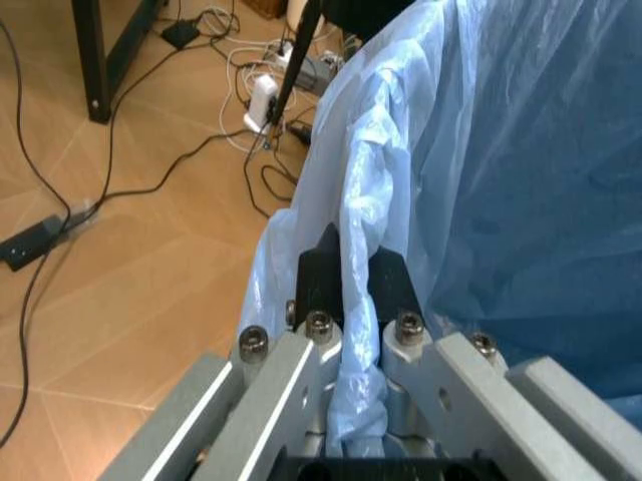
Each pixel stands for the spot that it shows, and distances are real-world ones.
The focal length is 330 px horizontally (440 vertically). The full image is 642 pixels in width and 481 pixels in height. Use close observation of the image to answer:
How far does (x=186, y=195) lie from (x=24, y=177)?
1.341 ft

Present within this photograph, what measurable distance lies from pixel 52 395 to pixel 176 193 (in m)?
0.507

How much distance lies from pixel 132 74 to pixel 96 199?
0.491 meters

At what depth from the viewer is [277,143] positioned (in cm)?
130.3

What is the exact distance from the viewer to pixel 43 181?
2.884 ft

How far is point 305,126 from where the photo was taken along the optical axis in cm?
139.3

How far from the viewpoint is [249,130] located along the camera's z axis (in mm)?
1280

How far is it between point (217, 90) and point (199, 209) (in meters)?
0.509

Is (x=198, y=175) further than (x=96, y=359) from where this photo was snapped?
Yes

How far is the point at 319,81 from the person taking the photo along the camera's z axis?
154.8cm

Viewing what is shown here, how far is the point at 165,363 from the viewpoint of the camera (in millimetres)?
769

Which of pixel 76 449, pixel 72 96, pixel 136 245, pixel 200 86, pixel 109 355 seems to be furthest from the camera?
pixel 200 86

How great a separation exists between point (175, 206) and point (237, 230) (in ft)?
0.638

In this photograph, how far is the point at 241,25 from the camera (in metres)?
1.652

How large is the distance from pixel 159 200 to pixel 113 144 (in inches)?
8.79

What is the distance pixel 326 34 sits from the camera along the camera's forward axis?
1894mm

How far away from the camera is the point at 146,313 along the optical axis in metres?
0.812

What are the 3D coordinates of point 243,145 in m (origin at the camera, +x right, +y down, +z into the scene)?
(-0.289, -0.277, 1.230)

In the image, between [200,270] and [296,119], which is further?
[296,119]

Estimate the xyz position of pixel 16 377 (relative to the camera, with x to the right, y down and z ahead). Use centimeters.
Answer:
(-62.3, 20.7, 66.0)

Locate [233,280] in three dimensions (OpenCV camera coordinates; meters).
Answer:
(-0.251, 0.081, 0.942)

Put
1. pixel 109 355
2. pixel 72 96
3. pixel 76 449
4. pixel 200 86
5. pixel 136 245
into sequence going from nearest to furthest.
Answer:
pixel 76 449
pixel 109 355
pixel 136 245
pixel 72 96
pixel 200 86

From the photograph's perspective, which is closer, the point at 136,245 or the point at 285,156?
the point at 136,245
